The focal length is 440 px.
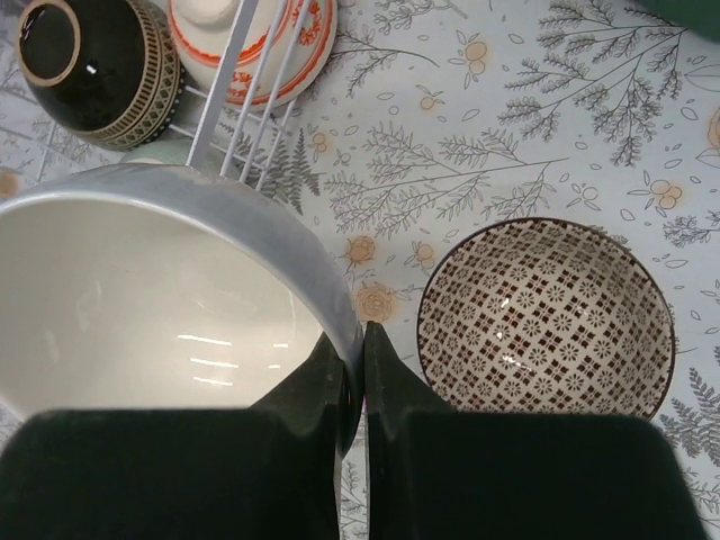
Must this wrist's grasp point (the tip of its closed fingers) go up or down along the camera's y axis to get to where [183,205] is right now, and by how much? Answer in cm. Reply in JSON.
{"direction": "up", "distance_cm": 3.4}

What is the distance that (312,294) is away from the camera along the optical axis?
102mm

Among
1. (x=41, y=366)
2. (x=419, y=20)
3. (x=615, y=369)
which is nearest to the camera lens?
(x=41, y=366)

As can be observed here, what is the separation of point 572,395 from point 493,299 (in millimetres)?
67

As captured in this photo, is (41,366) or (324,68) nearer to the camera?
(41,366)

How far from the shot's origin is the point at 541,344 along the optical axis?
259 mm

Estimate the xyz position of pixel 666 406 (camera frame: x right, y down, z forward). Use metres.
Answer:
(0.184, 0.079, 0.263)

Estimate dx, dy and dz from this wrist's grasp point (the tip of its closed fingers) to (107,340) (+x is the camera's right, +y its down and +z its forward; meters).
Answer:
(-0.087, 0.004, 0.004)

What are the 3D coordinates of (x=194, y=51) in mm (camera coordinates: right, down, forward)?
(-101, -136, 266)

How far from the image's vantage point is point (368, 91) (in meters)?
0.298

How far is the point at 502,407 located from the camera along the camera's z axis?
0.244 meters

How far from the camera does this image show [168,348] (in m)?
0.163

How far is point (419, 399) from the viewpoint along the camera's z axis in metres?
0.082

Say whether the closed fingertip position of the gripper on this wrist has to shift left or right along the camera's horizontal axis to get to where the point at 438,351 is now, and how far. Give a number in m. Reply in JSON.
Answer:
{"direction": "right", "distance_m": 0.044}

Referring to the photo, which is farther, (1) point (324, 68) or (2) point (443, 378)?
(1) point (324, 68)

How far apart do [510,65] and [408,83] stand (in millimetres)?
63

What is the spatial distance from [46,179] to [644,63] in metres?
0.468

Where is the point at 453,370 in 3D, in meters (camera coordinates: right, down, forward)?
(0.052, 0.054, 0.248)

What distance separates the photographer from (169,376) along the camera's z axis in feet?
0.535

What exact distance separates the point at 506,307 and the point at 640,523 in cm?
24.5

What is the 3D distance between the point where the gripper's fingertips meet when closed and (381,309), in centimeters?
16.2

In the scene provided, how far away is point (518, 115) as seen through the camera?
272 millimetres

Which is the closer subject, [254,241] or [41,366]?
[254,241]

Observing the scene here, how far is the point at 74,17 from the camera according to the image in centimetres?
26.3

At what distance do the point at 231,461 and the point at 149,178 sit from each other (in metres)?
0.085

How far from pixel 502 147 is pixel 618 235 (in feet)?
0.285

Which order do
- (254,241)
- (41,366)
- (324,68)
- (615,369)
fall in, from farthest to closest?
(324,68) → (615,369) → (41,366) → (254,241)
